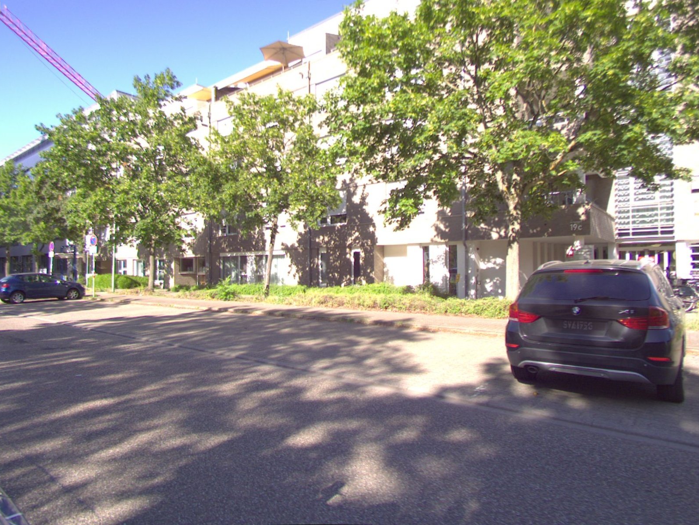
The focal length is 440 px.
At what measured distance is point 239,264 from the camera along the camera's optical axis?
2719cm

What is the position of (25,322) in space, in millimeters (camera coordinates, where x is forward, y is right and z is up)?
(13340, -10333, -1864)

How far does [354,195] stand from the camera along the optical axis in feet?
70.7

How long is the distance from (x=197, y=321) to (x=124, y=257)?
27974mm

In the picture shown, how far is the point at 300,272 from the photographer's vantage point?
23.7 m

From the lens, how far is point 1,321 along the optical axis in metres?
13.5

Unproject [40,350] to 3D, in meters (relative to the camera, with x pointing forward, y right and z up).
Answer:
(8.18, -6.04, -1.68)

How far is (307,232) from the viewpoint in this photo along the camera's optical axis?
23352 mm

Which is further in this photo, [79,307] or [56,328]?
[79,307]

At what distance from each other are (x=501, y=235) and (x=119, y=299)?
17.9 metres

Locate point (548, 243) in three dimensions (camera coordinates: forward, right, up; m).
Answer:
(20.48, 9.06, 0.85)

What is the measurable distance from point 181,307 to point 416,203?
33.1ft

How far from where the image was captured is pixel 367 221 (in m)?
21.0

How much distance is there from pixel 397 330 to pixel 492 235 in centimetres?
883

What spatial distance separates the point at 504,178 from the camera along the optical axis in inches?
540

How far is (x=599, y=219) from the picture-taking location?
1661 cm

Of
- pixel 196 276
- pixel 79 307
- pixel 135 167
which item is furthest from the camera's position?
pixel 196 276

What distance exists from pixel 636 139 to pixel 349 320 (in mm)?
7303

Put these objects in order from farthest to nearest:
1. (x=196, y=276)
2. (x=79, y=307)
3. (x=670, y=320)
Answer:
1. (x=196, y=276)
2. (x=79, y=307)
3. (x=670, y=320)

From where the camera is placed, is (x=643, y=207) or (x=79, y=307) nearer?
(x=79, y=307)

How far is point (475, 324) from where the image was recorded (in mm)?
10194

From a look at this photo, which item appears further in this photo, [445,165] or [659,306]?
[445,165]

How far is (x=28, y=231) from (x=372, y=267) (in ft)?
97.8
